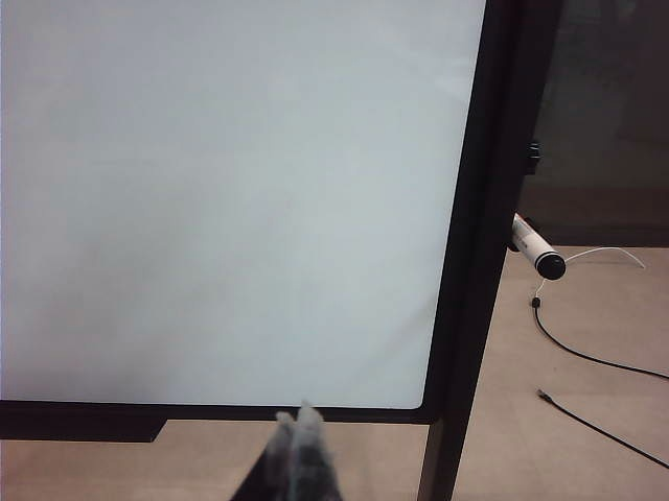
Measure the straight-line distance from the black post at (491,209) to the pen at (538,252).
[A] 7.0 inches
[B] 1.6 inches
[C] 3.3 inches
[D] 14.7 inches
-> B
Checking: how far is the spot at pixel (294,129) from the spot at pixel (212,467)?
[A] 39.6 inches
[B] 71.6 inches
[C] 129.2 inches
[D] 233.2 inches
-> A
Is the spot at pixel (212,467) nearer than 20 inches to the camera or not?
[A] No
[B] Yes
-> A
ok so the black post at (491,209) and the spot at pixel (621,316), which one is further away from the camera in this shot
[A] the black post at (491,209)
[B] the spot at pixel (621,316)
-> B
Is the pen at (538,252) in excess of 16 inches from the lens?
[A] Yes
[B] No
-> B
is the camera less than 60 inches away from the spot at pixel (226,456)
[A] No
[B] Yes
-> B
